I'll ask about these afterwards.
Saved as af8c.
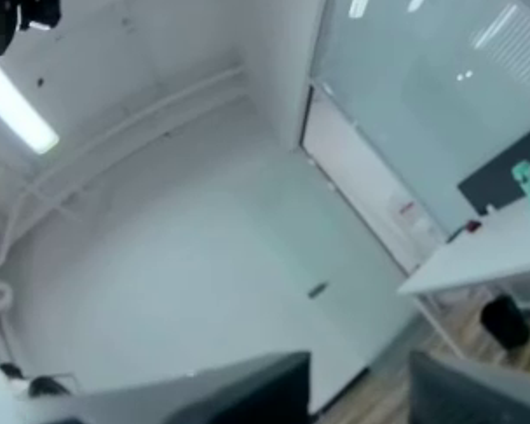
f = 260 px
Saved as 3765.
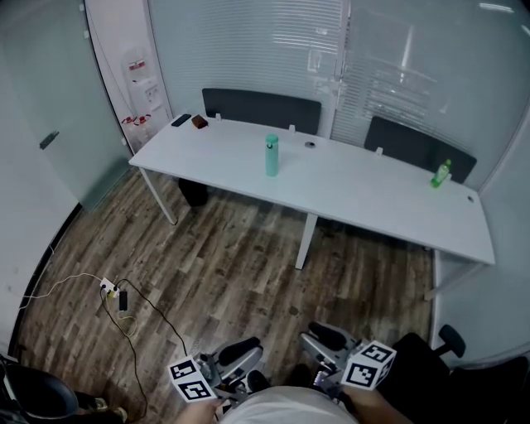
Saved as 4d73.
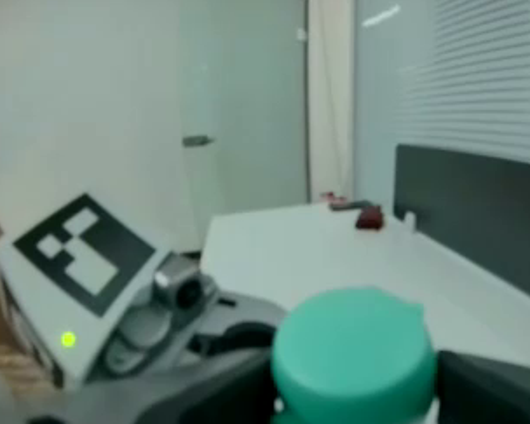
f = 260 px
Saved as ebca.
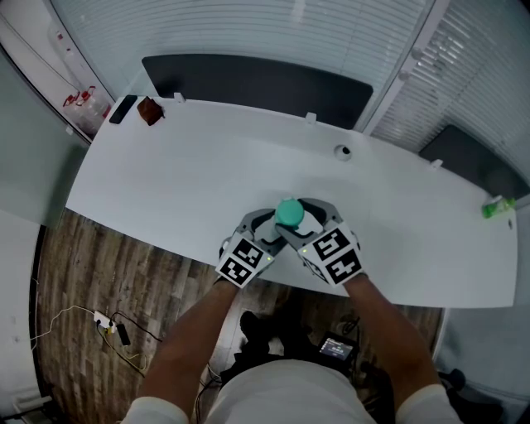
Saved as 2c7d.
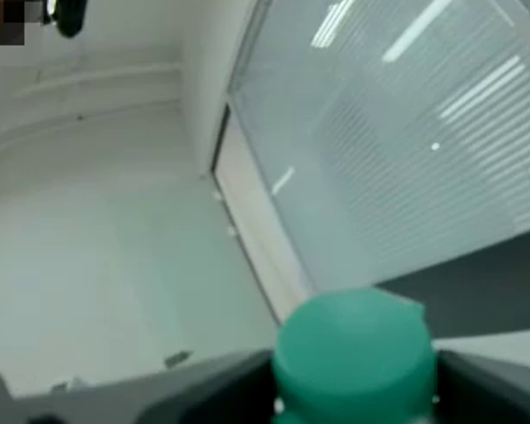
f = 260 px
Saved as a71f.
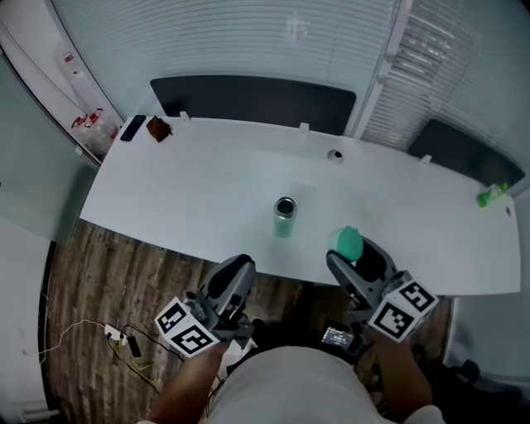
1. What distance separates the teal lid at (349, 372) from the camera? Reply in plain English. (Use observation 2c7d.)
Along the camera's viewing axis, the teal lid at (349, 372) is 0.07 meters out.
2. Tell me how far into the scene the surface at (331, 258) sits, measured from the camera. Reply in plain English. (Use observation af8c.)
Measured from the camera, the surface at (331, 258) is 2.42 meters away.
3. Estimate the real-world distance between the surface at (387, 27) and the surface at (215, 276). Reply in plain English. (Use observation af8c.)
A straight line from the surface at (387, 27) to the surface at (215, 276) would be 2.38 meters long.
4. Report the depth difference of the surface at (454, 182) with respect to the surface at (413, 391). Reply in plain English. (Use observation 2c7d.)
From the viewpoint, the surface at (454, 182) is farther than the surface at (413, 391) by approximately 0.47 meters.
